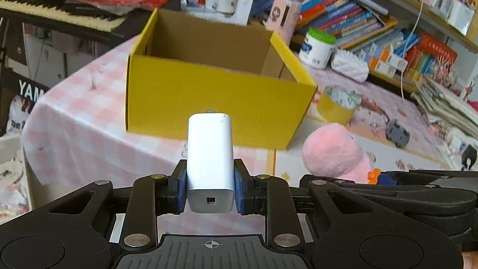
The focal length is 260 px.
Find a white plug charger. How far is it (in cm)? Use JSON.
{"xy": [210, 158], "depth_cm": 13.1}
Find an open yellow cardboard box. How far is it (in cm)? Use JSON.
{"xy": [212, 103], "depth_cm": 31.9}
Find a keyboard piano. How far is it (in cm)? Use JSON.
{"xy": [51, 6], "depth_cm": 66.0}
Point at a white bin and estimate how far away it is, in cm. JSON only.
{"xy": [1, 186], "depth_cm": 79.0}
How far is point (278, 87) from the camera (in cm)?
31.1
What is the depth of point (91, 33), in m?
0.60
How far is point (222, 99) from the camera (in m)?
0.32
